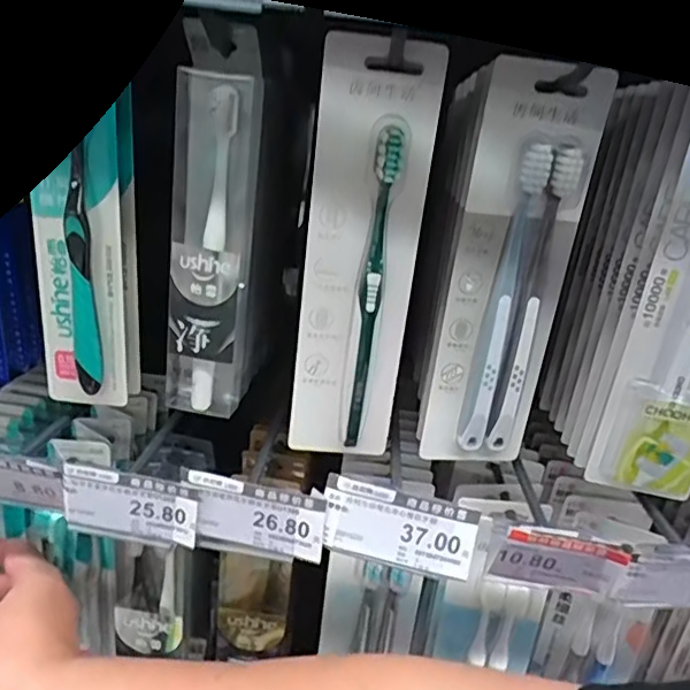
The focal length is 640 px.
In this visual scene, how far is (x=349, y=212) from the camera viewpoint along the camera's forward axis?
1.161 feet

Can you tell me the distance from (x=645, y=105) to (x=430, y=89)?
137 millimetres

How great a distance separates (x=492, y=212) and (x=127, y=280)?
0.748 feet

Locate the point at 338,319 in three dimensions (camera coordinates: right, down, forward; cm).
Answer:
(-0.4, -1.5, 37.5)

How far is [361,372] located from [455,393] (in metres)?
0.065

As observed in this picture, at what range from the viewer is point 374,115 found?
0.335 metres

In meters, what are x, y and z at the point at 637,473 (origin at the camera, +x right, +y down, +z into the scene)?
(0.172, 0.075, 0.378)

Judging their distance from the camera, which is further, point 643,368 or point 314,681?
point 643,368

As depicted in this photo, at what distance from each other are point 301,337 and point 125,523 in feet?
0.484

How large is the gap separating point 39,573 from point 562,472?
0.388 m

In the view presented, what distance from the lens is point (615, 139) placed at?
42.3cm

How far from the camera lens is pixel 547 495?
508 mm

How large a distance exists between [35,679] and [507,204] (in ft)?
1.228

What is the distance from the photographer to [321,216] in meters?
0.355

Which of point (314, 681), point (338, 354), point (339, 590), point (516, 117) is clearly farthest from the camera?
point (339, 590)

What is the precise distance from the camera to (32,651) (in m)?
0.372

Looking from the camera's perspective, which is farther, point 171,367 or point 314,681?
point 171,367

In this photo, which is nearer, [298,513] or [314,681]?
[314,681]

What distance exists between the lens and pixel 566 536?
0.347m

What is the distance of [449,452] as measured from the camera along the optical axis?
1.364ft

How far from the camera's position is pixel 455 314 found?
0.381 m

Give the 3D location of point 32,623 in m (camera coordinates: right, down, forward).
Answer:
(-0.192, 0.171, 0.394)

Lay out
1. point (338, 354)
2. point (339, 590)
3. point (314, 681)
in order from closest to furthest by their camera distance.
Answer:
point (314, 681) → point (338, 354) → point (339, 590)
